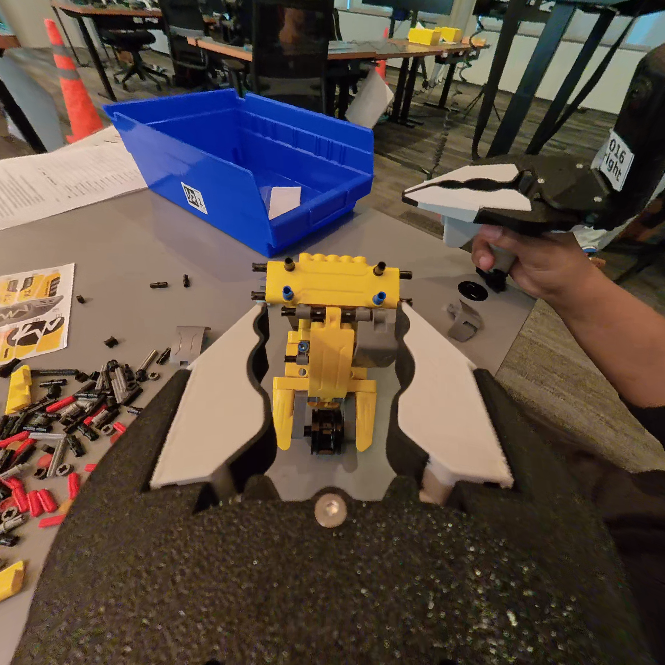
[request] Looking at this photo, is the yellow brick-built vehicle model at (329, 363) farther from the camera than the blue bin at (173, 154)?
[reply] No.
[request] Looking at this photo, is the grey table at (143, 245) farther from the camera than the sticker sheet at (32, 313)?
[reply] Yes.
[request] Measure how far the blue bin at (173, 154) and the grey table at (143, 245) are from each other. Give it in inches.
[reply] 4.4
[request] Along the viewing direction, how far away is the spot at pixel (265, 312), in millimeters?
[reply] 123
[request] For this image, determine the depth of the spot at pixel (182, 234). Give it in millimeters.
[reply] 364
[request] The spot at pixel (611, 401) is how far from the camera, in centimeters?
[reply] 110.5
